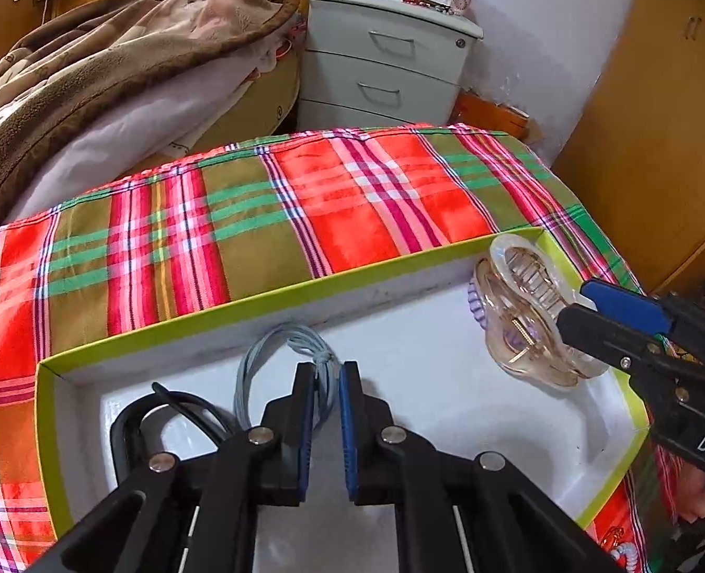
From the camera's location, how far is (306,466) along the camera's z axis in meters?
0.071

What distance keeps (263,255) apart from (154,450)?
0.107 meters

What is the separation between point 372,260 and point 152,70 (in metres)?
0.394

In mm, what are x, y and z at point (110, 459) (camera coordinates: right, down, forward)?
(-101, 74, 93)

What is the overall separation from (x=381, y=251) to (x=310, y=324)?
6.0 cm

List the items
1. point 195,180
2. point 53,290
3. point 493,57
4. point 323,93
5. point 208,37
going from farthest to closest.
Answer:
point 493,57, point 323,93, point 208,37, point 195,180, point 53,290

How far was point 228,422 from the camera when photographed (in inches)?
4.10

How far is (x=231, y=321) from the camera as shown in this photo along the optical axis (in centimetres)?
11.7

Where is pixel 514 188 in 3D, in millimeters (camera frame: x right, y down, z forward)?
(143, -84, 246)

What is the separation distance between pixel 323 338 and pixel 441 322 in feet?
0.201

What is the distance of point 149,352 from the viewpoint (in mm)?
106

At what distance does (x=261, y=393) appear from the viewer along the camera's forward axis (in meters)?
0.125

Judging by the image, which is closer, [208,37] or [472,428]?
[472,428]

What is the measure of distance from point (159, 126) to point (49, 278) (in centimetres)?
29.0

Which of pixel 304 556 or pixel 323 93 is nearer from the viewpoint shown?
pixel 304 556

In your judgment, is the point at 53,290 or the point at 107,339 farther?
the point at 53,290

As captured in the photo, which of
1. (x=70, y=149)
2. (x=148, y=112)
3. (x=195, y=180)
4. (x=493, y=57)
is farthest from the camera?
(x=493, y=57)

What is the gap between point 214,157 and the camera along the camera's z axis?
0.197 meters

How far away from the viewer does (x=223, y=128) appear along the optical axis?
481 millimetres

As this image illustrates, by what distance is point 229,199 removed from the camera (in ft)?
0.580

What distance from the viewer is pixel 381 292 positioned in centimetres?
14.7

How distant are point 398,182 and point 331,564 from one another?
0.728 ft

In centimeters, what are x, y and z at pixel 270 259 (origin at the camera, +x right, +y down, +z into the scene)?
(-4.1, -1.3, 15.8)
